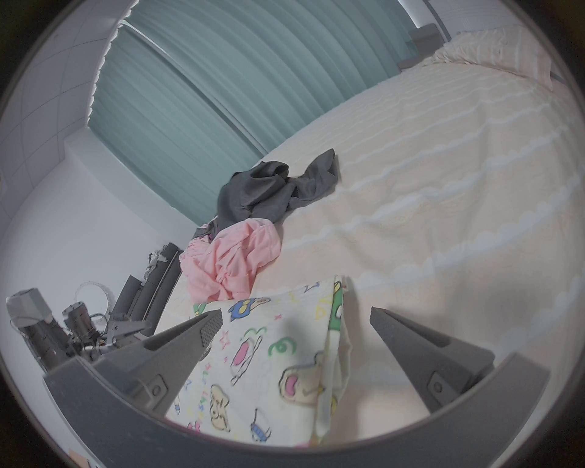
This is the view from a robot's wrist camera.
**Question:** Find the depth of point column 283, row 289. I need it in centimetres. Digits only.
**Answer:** 19.8

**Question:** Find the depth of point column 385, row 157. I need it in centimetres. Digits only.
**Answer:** 21.6

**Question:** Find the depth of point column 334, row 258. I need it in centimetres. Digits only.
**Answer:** 17.3

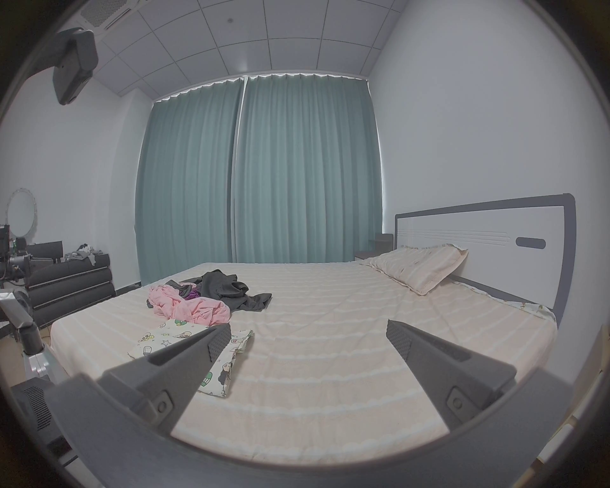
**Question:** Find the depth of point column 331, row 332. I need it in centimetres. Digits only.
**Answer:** 46.5

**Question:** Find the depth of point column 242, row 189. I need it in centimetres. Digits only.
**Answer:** 171.8

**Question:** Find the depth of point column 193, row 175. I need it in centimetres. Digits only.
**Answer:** 167.0

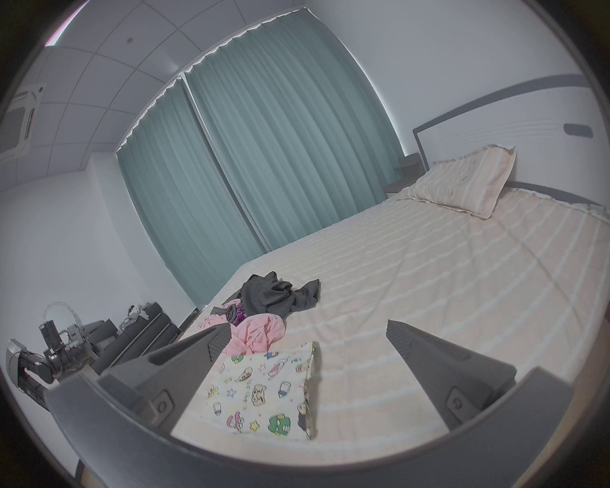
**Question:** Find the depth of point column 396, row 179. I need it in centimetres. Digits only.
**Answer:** 155.6

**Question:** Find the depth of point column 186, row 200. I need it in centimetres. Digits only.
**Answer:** 164.4

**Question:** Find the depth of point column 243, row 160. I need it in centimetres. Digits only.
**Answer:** 148.4

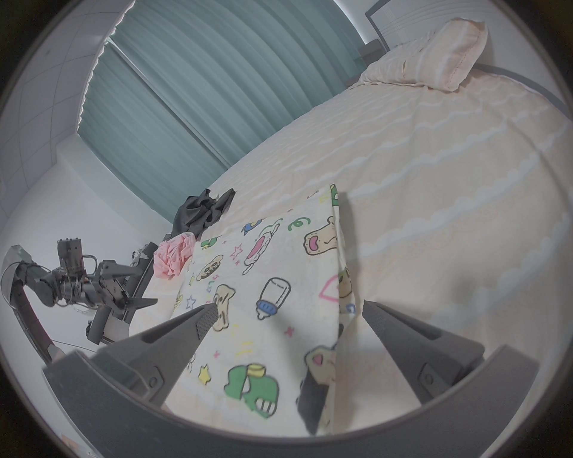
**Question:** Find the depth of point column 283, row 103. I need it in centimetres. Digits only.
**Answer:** 111.3

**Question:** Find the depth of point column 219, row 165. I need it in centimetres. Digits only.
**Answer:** 154.6

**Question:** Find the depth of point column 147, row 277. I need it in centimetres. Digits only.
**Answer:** 163.0

